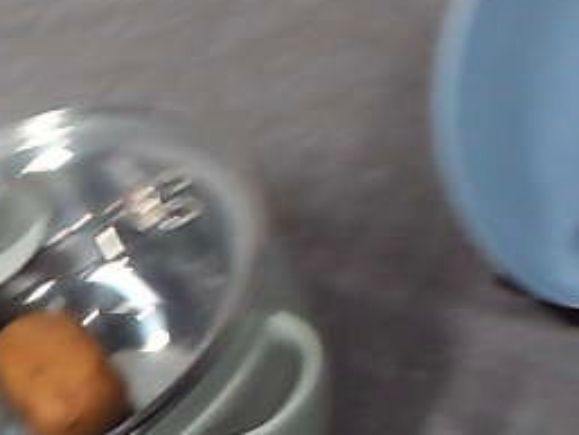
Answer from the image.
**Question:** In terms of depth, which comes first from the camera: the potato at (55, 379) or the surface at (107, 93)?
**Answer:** The potato at (55, 379).

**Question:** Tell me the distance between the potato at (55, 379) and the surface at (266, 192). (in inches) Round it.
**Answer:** 10 inches.

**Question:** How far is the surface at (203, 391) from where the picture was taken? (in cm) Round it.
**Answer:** 39 centimeters.

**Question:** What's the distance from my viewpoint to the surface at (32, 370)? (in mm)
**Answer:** 464 millimeters.

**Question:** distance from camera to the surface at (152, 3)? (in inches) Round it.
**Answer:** 35 inches.

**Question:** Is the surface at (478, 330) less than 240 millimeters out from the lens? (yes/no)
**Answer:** No.

